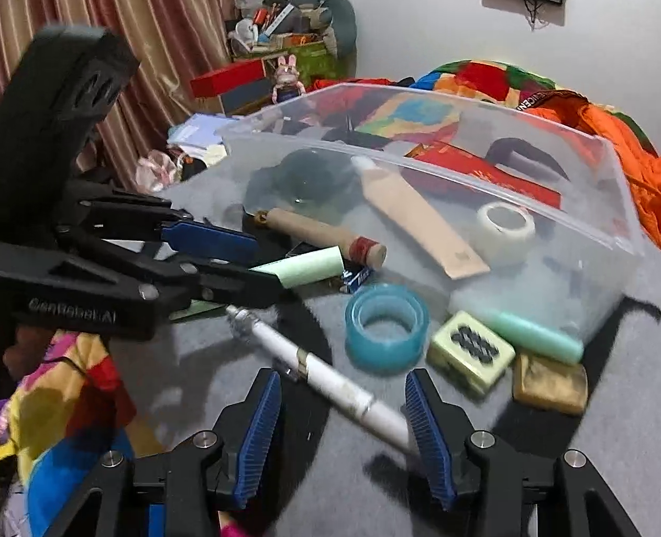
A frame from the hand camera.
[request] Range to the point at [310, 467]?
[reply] around 11 cm
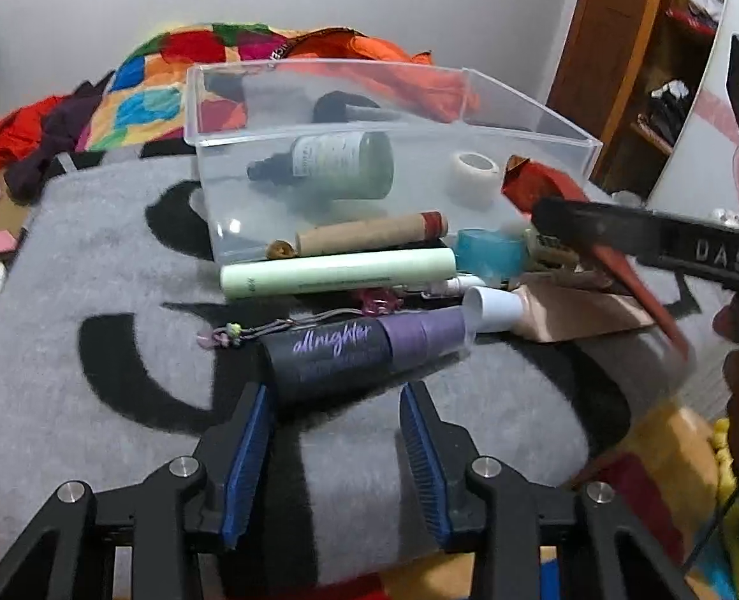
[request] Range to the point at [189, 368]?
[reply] around 14 cm
